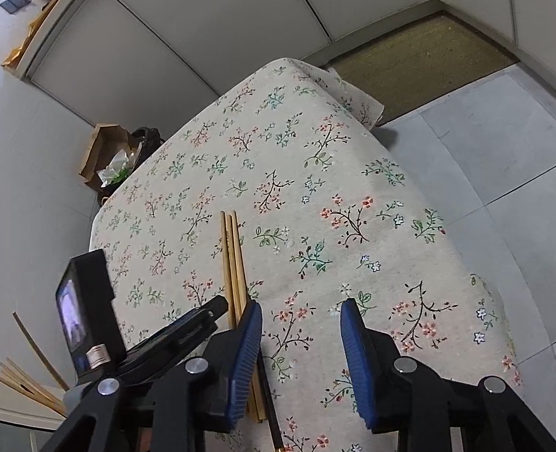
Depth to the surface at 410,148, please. 62.8 cm
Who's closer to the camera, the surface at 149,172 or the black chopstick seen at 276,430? the black chopstick seen at 276,430
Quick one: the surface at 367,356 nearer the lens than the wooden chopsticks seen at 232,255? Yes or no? yes
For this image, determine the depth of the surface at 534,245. 39.7 cm
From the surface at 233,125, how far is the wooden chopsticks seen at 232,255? 22.0 cm
